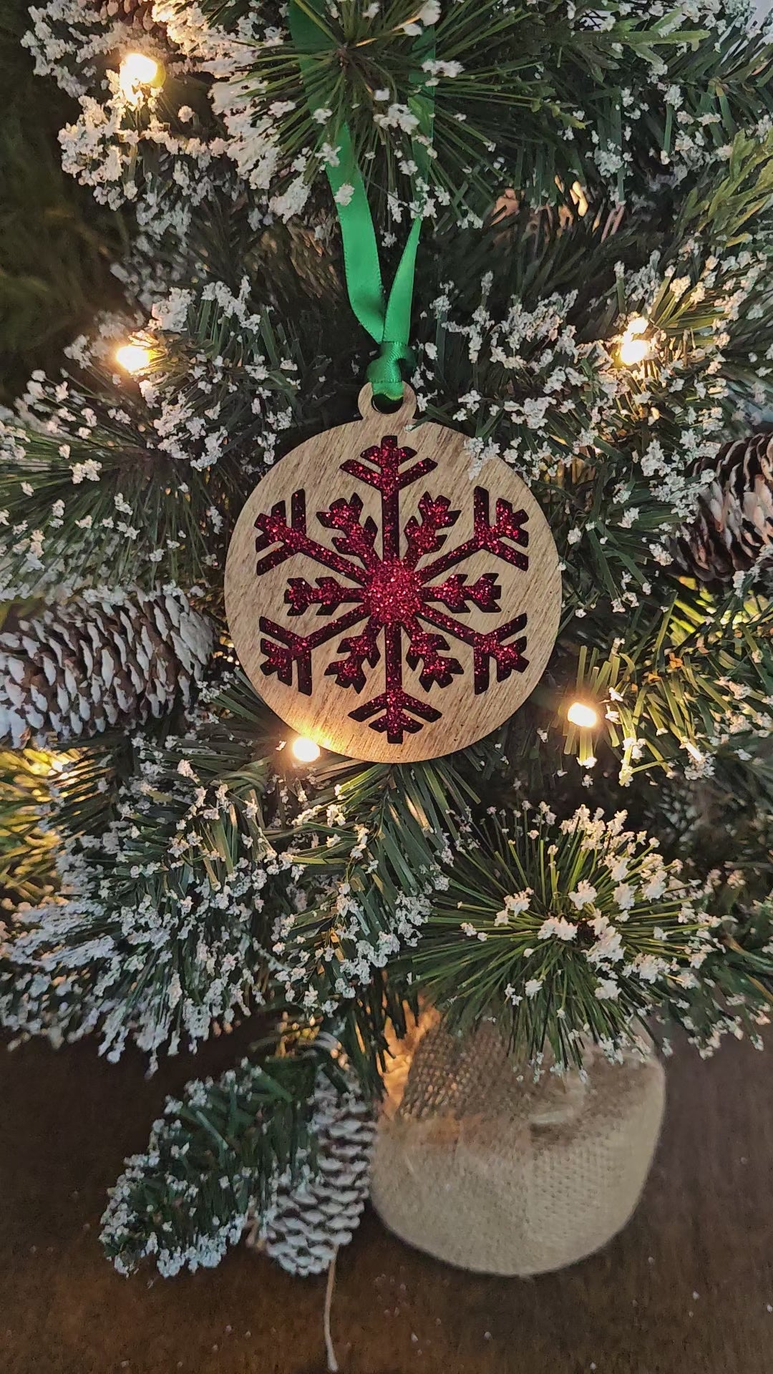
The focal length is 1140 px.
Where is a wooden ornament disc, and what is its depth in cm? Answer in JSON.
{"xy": [391, 590], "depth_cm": 28.2}
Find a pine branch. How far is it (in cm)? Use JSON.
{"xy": [562, 932], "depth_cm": 27.2}
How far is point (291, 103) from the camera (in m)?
0.22
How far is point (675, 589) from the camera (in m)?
0.31
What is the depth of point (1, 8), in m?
0.29
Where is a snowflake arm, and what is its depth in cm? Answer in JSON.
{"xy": [487, 536], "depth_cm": 28.0}
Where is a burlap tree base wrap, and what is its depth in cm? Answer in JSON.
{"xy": [509, 1151], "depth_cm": 38.9}
